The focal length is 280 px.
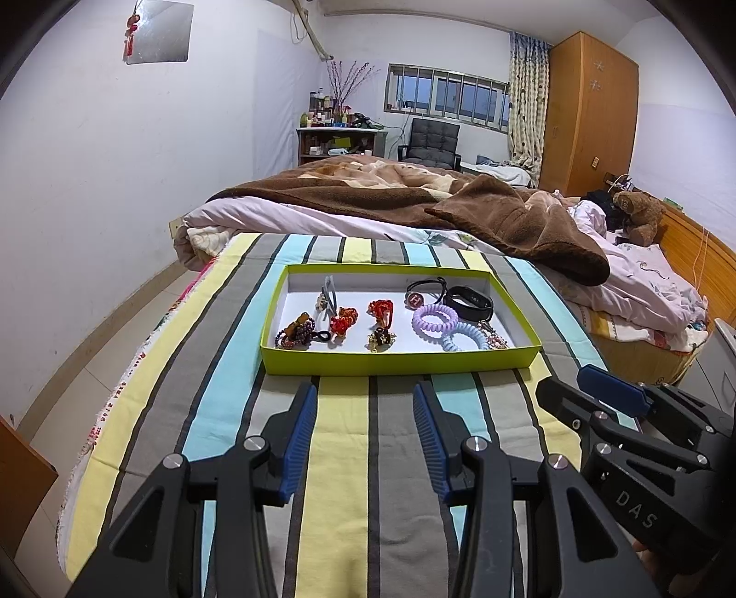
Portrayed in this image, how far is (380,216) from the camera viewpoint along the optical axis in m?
0.746

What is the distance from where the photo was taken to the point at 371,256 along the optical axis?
0.429m

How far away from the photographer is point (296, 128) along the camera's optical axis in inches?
80.02

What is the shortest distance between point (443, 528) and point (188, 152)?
165.8cm

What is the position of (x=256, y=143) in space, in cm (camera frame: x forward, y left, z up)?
(160.7, 74.5, 121.5)

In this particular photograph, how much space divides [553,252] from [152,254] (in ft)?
5.126

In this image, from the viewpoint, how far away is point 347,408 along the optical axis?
226 millimetres

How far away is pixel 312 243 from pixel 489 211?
54.1 cm

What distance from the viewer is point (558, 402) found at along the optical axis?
0.385ft

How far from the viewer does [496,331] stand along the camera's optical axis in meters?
0.316

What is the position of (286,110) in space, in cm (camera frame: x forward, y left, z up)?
(177.9, 62.3, 166.8)

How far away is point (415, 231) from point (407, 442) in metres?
0.521

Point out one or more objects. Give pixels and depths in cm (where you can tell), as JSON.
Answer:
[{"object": "blue coil tie", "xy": [467, 331]}, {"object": "purple coil hair tie", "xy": [435, 315]}, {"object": "striped bedspread", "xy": [345, 441], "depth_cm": 20.2}, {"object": "black band", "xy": [469, 301]}, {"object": "wardrobe", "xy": [588, 115]}, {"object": "floor", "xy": [92, 363]}]

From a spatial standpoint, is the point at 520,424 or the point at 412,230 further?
the point at 412,230

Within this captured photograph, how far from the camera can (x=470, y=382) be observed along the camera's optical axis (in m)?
0.254

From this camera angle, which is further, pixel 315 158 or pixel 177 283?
pixel 315 158

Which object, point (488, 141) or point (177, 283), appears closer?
point (177, 283)

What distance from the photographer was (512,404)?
0.233m
